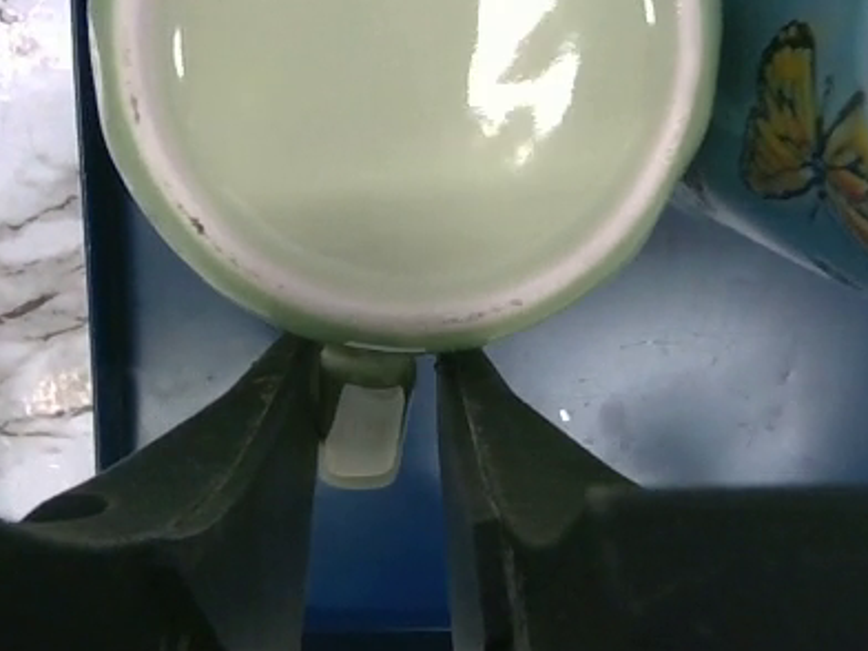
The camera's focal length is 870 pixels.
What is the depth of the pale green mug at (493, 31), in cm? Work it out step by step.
Real size ≈ 7.4 cm
Edges: (91, 31), (718, 31)
Apparent size = 718 - 91 = 627 px
Distance = focal length · real size / apparent size = 870 · 7.4 / 627 = 10.3 cm
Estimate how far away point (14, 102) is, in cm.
19.0
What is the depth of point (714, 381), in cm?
21.1
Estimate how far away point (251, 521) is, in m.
0.09
